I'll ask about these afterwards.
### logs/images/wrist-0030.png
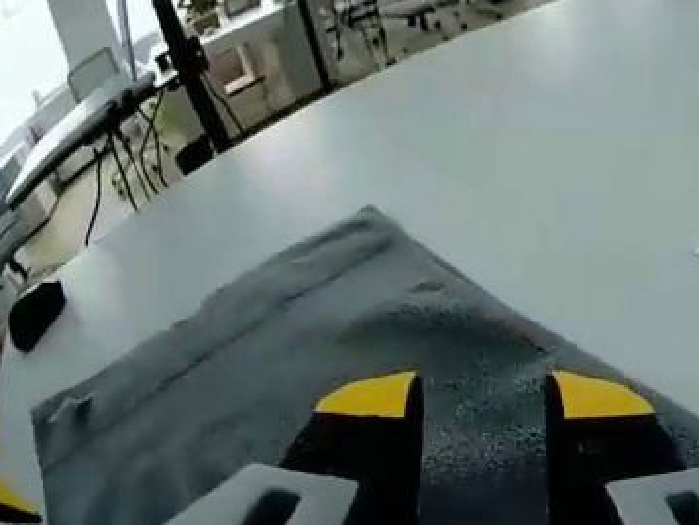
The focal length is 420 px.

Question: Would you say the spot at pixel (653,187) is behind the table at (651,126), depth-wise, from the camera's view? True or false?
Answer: false

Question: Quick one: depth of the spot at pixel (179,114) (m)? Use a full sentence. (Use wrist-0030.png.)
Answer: The estimated depth of the spot at pixel (179,114) from the camera is 2.459 m.

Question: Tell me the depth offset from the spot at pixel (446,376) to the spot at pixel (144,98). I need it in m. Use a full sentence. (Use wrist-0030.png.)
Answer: The spot at pixel (144,98) is more remote from the camera than the spot at pixel (446,376) by 0.275 m.

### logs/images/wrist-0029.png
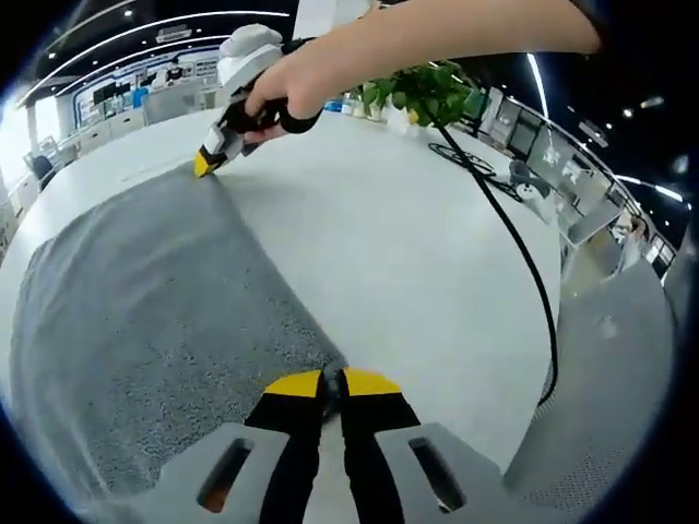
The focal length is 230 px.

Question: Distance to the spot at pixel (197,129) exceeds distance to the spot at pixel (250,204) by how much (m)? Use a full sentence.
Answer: Compared with the spot at pixel (250,204), the spot at pixel (197,129) is farther from the lens by 0.214 m.

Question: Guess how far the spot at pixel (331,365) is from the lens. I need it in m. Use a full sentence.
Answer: The spot at pixel (331,365) sits 0.124 m from the camera.

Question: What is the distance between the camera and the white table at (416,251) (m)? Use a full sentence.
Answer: The range from the camera to the white table at (416,251) is 0.216 m.

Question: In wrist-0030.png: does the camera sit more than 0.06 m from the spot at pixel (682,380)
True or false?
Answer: true

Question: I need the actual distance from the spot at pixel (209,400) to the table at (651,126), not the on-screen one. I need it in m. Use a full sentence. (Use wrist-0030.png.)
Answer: A straight line from the spot at pixel (209,400) to the table at (651,126) would be 0.366 m long.

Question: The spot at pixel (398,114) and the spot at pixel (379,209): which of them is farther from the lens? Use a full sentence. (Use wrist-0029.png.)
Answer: When the spot at pixel (398,114) and the spot at pixel (379,209) are compared by camera distance, the farther is the spot at pixel (398,114).

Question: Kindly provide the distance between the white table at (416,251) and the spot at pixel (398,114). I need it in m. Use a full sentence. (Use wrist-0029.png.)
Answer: The segment joining the white table at (416,251) and the spot at pixel (398,114) has a length of 0.613 m.

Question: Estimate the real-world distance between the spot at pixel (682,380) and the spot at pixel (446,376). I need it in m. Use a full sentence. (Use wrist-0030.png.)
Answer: The vector from the spot at pixel (682,380) to the spot at pixel (446,376) has a length of 0.107 m.

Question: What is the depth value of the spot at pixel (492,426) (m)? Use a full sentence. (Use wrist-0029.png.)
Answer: The picture puts the spot at pixel (492,426) at a depth of 0.106 m.

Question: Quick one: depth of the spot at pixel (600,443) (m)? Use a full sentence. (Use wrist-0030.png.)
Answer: Relative to the camera, the spot at pixel (600,443) sits at a depth of 0.070 m.

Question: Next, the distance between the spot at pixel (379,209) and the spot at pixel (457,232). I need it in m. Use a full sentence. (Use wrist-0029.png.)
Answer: Taking depth into account, the spot at pixel (379,209) and the spot at pixel (457,232) are 0.102 m apart.

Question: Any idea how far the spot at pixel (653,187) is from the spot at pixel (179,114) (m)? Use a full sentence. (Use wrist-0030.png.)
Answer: distance from the spot at pixel (653,187) to the spot at pixel (179,114) is roughly 2.760 m

